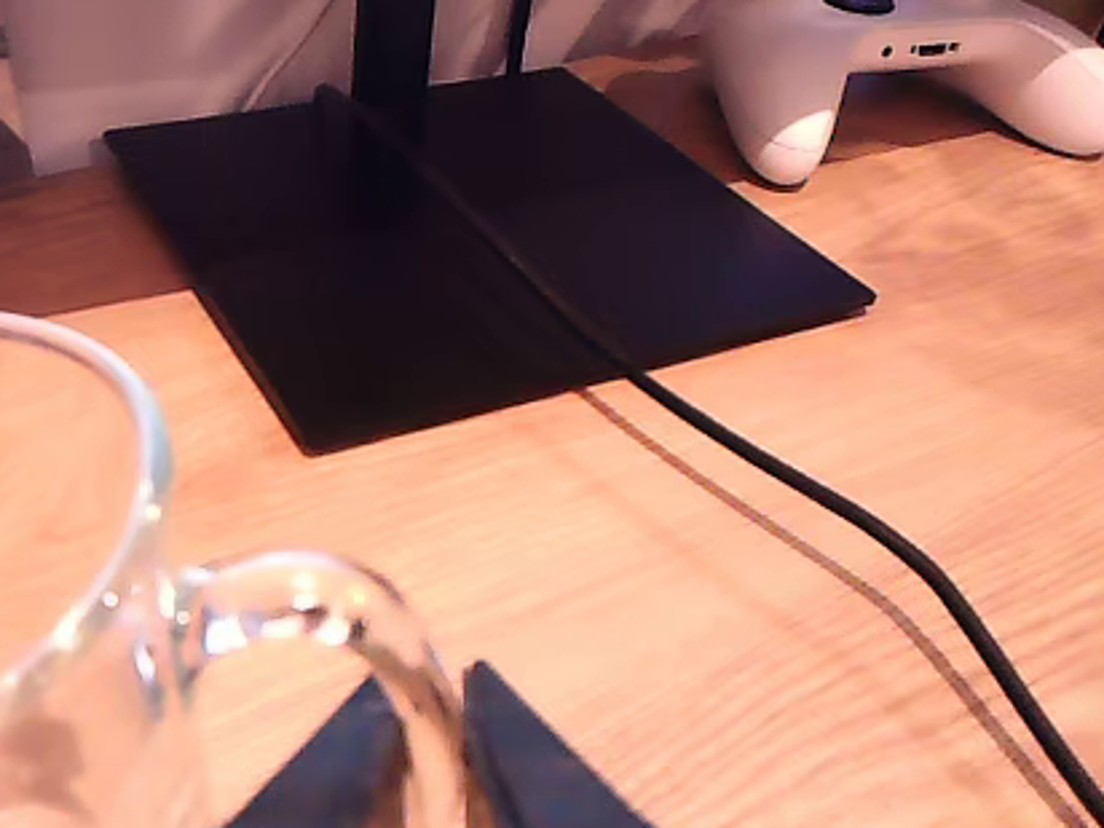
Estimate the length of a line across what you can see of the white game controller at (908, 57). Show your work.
True size ≈ 14.0 cm
Edges: (714, 77), (1090, 40)
Size in pixels = √((1090 - 714)² + (77 - 40)²) = 378 px
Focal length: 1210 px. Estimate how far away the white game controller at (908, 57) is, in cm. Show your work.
Depth = focal length × true size / size in pixels = 1210 × 14.0 / 378 = 44.8 cm
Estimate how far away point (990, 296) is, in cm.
37.5
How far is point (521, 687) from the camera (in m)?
0.240
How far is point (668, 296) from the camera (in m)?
0.353
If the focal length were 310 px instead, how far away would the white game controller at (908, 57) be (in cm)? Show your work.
Depth = focal length × true size / size in pixels = 310 × 14.0 / 378 = 11.5 cm
